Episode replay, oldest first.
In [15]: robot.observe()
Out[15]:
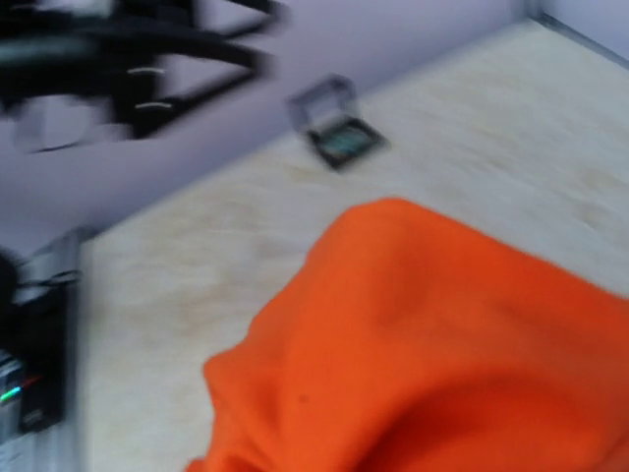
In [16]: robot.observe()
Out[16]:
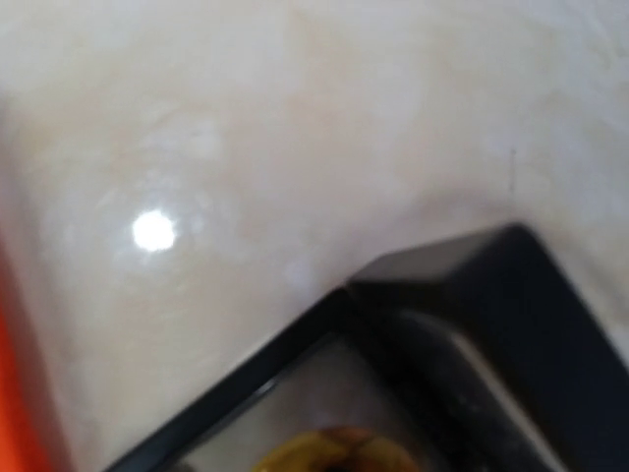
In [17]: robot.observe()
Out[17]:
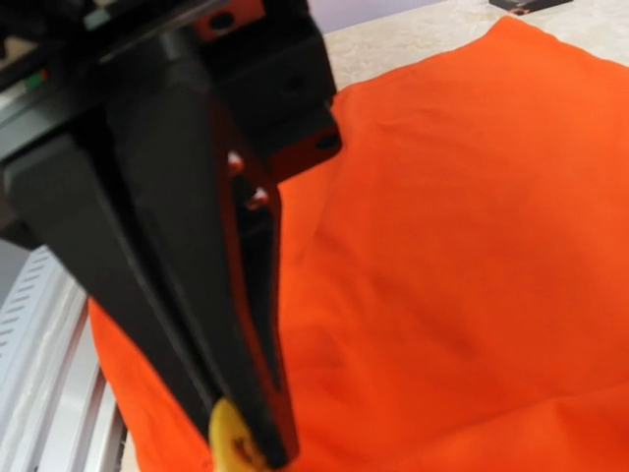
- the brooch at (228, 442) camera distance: 0.083 m.
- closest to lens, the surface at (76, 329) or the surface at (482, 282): The surface at (482, 282).
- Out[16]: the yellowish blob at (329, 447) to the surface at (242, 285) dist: 0.040 m.
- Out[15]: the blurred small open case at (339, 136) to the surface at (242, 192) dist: 0.137 m.
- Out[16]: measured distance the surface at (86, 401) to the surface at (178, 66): 0.082 m.
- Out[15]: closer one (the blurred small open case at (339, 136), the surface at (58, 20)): The surface at (58, 20).
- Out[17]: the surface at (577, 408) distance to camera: 0.164 m.
